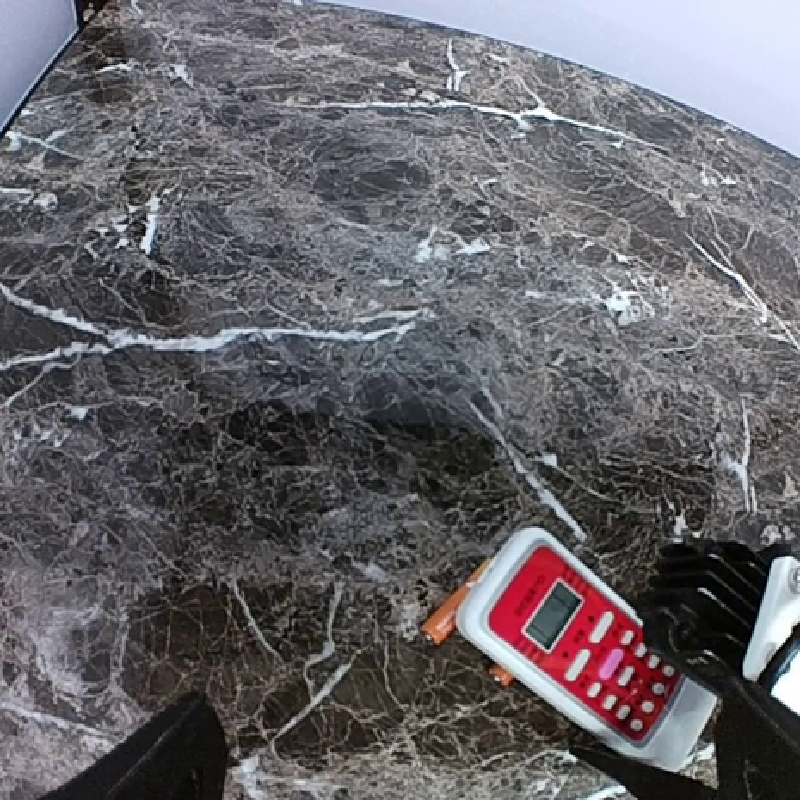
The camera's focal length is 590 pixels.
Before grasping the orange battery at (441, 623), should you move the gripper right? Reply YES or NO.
NO.

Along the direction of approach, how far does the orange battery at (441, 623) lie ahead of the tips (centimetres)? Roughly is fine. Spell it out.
Eleven centimetres.

